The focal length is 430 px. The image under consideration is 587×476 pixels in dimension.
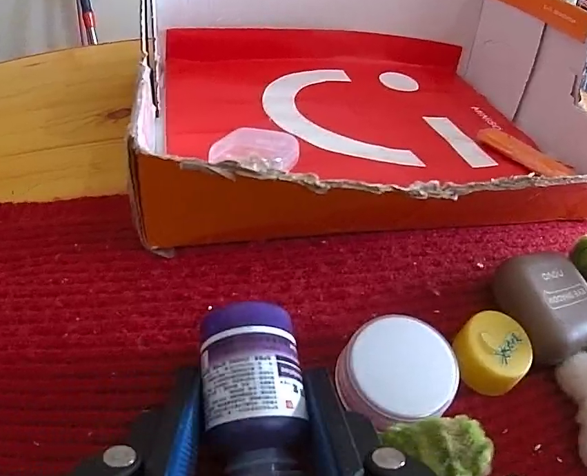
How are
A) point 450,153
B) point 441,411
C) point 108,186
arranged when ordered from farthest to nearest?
point 450,153, point 108,186, point 441,411

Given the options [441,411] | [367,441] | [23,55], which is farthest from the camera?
[23,55]

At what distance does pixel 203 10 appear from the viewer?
0.273 m

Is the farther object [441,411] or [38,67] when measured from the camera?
[38,67]

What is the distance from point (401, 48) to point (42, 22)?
1.222 metres

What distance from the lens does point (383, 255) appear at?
0.172 metres

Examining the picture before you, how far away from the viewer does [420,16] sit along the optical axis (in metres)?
0.313

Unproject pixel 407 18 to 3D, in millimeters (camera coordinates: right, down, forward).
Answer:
(98, -184, 313)

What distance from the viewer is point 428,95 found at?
30.5 cm

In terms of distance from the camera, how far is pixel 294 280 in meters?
0.156

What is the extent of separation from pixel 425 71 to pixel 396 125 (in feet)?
0.389

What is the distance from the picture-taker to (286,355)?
0.107m

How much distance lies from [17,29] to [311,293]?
1.402 meters

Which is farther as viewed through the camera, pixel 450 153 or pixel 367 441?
pixel 450 153

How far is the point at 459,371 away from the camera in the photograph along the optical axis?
12.5cm

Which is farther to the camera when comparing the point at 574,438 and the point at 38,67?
the point at 38,67

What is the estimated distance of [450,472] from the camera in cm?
8.8

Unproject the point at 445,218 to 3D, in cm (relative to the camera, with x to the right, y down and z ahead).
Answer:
(6.7, -0.9, 18.0)

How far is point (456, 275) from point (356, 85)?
18.4 centimetres

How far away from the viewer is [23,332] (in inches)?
4.79

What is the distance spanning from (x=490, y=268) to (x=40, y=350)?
0.183 m

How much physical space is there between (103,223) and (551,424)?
0.194 meters

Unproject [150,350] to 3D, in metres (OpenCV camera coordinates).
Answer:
(-0.046, 0.036, 0.126)
